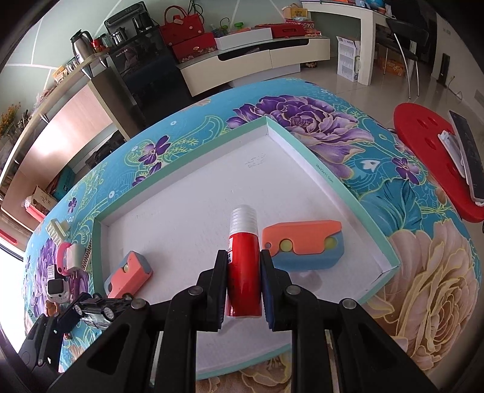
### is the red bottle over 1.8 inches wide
Nope

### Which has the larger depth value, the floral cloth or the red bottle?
The floral cloth

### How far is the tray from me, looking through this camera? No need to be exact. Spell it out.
Six inches

